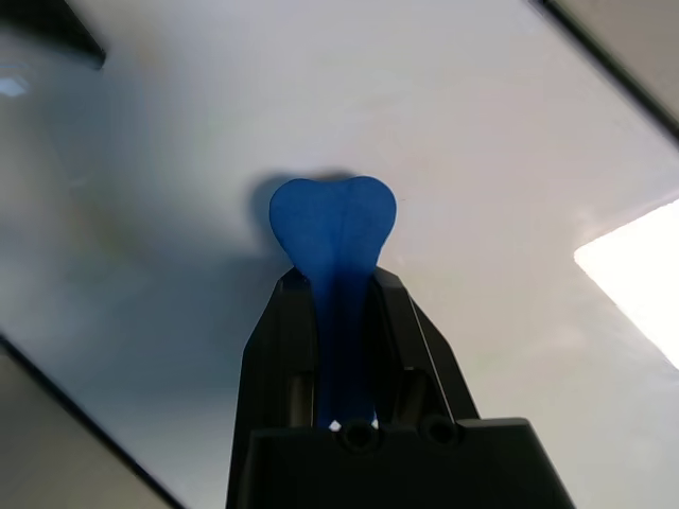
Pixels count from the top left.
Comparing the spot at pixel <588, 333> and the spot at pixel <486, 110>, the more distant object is the spot at pixel <588, 333>.
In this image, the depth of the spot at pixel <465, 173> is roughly 0.149 m.
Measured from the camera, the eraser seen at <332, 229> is 0.123 m away.
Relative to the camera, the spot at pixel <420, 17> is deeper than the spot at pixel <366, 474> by 0.075 m.
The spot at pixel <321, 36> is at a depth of 0.138 m.
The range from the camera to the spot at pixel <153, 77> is 0.142 m.
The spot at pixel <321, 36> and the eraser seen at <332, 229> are 0.066 m apart.
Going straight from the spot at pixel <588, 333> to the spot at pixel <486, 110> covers 0.098 m.
